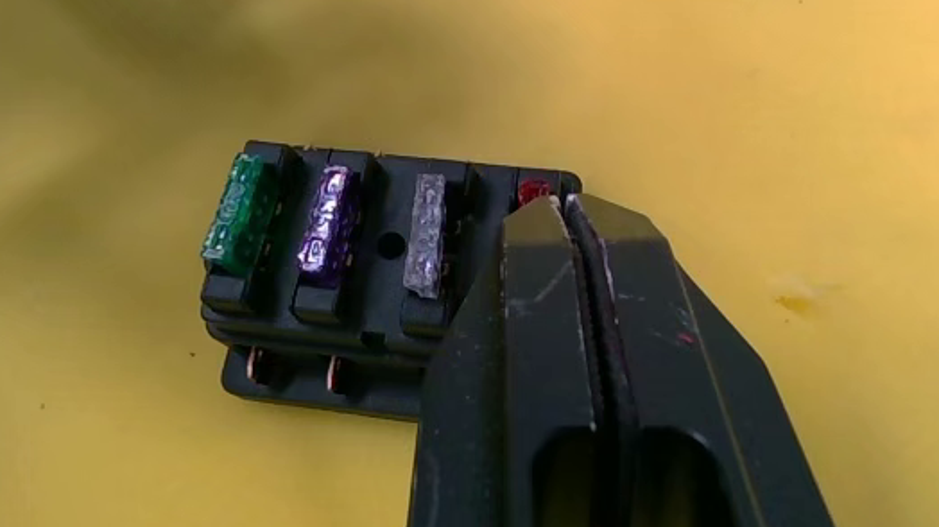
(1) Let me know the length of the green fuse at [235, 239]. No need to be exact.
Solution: Maybe 2 cm.
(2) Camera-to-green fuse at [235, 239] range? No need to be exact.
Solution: About 12 cm from the camera.
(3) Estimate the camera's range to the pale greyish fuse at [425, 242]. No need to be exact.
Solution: 12 cm.
